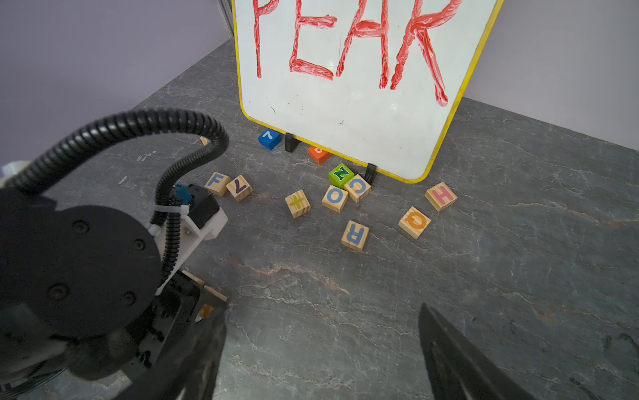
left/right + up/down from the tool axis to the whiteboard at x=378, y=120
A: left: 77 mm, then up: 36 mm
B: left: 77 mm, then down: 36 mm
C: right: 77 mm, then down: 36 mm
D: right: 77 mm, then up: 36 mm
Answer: D
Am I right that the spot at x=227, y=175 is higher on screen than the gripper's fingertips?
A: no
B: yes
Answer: B
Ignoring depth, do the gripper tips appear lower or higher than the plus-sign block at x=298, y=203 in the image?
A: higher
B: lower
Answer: B
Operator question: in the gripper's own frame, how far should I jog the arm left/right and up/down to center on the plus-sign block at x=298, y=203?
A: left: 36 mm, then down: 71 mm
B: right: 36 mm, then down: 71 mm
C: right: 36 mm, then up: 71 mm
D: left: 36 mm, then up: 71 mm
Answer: A
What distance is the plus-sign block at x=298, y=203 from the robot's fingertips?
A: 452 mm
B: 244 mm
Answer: B
